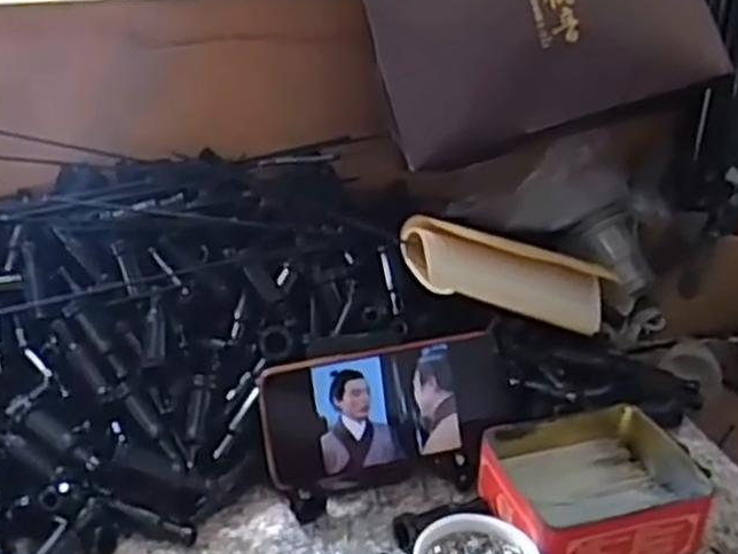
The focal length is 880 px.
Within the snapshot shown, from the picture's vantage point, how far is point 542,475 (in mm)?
600

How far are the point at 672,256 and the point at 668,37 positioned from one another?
0.655 feet

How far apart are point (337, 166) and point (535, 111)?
0.186 metres

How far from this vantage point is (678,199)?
2.678 ft

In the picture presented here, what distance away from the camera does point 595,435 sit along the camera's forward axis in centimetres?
65.5

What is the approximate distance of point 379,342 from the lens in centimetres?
59.8

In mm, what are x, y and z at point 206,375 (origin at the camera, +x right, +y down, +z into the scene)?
(-113, 69, 610)

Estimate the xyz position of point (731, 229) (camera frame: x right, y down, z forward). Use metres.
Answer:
(0.321, -0.041, 0.785)

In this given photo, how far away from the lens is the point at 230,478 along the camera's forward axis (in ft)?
1.931

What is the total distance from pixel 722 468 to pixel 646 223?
0.269m

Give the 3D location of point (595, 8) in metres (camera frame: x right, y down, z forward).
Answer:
(0.180, -0.212, 0.703)

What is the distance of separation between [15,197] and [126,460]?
28.1 cm

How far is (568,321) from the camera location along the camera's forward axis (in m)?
0.798

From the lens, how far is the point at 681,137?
0.830 m

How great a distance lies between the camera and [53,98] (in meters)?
0.690

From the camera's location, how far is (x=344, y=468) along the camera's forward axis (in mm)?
581

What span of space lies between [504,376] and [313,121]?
0.288 m
